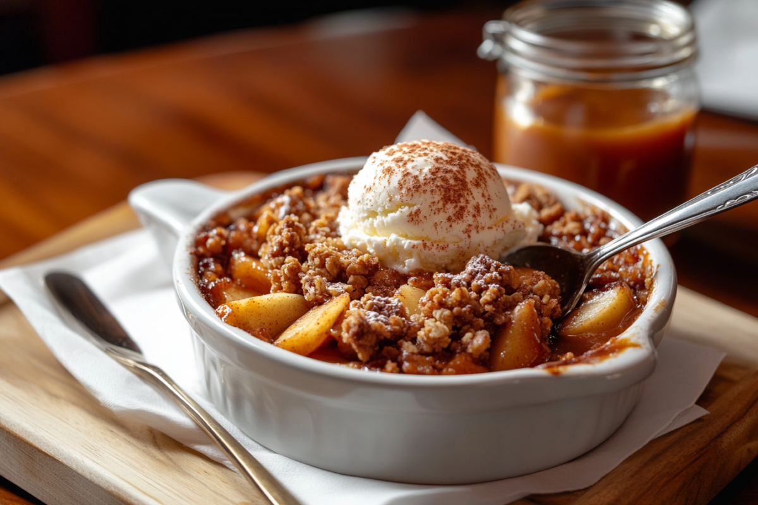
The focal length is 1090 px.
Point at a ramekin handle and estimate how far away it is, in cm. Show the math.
Pixel: (170, 209)
Edges: (143, 226), (209, 186)
Apparent size = sqrt((209 - 143)^2 + (226 - 186)^2) = 77 px
Actual size ≈ 2.9 cm
Distance = focal length * actual size / apparent size = 1090 * 2.9 / 77 = 41.1 cm
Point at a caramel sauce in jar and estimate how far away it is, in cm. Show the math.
Pixel: (601, 141)
Edges: (495, 114), (689, 166)
Apparent size = sqrt((689 - 495)^2 + (166 - 114)^2) = 201 px
Actual size ≈ 8.1 cm
Distance = focal length * actual size / apparent size = 1090 * 8.1 / 201 = 43.9 cm
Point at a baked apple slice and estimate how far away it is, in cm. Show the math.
Pixel: (264, 312)
Edges: (218, 315), (307, 308)
Apparent size = sqrt((307 - 218)^2 + (315 - 308)^2) = 89 px
Actual size ≈ 2.7 cm
Distance = focal length * actual size / apparent size = 1090 * 2.7 / 89 = 33.1 cm
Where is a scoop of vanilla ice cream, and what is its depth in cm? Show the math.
Pixel: (428, 208)
Edges: (342, 208), (522, 223)
Apparent size = sqrt((522 - 342)^2 + (223 - 208)^2) = 181 px
Actual size ≈ 6.0 cm
Distance = focal length * actual size / apparent size = 1090 * 6.0 / 181 = 36.1 cm
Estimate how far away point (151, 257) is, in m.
0.43
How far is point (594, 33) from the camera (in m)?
0.49
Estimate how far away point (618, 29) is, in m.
0.48
